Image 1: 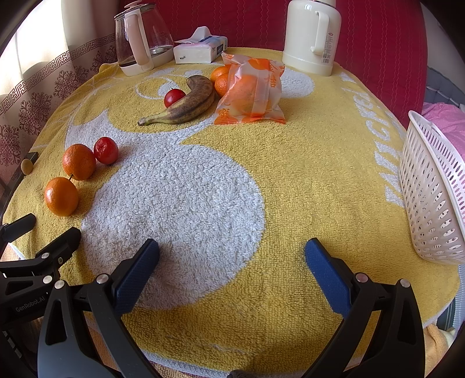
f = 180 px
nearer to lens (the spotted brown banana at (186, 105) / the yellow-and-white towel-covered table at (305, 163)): the yellow-and-white towel-covered table
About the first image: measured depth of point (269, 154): 155 millimeters
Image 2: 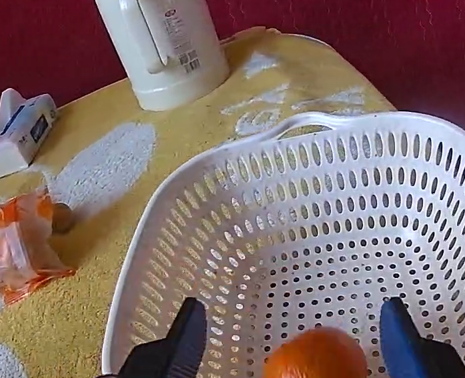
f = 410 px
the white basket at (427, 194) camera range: 202 millimeters
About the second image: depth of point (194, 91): 474 millimeters
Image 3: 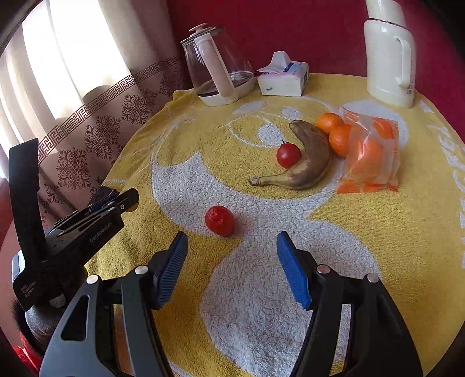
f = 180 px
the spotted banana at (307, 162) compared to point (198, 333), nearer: point (198, 333)
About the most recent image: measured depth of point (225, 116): 318 millimeters
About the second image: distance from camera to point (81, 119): 555 millimeters
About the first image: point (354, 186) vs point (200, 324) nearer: point (200, 324)
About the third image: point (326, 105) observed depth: 260 millimeters
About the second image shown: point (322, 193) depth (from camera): 224 millimeters
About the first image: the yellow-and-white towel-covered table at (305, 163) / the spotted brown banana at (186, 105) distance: 135 millimeters
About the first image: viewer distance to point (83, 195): 134 millimeters
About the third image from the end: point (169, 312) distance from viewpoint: 83 millimeters
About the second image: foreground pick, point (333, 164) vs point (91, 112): point (333, 164)
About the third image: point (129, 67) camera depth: 539 millimeters
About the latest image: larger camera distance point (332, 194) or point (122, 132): point (122, 132)
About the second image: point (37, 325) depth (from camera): 275 millimeters
